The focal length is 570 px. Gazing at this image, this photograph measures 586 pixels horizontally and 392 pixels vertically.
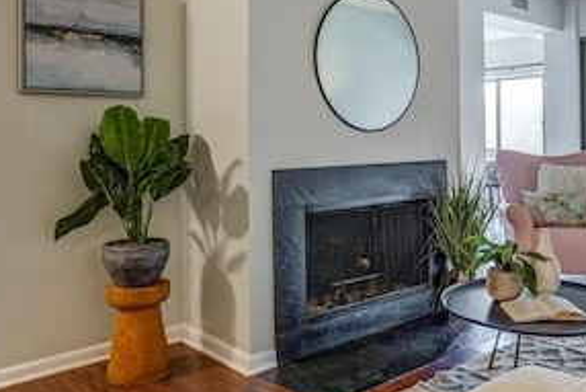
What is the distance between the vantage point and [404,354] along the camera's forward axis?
2.86 m

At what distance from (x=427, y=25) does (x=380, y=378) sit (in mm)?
2076

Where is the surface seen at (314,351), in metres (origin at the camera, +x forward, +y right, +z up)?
(2.92, 0.13, -0.76)

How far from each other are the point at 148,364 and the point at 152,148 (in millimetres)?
953

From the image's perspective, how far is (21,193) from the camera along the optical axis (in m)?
2.79

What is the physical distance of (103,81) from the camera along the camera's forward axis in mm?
2913

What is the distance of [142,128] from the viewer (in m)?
2.65

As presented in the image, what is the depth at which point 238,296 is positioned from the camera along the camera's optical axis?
283cm

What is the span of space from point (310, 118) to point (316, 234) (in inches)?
24.1

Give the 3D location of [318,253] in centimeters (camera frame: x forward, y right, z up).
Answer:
(306, 15, -29)

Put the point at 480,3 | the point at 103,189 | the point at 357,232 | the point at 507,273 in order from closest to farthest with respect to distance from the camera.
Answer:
the point at 507,273
the point at 103,189
the point at 357,232
the point at 480,3

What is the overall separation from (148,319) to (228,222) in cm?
55

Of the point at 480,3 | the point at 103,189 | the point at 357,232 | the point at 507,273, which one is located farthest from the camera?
the point at 480,3

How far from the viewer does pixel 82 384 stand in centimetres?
273

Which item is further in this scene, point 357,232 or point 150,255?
point 357,232

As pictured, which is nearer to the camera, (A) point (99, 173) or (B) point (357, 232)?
(A) point (99, 173)

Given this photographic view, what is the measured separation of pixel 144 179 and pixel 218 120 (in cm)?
48

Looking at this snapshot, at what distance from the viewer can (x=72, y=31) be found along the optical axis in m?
2.82

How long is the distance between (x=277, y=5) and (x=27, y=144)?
132 cm

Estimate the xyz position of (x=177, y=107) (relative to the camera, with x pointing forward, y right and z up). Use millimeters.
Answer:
(3159, -603, 485)

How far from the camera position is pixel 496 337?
2753 mm

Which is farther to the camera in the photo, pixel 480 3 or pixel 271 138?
pixel 480 3

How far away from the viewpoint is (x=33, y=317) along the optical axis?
9.36 ft
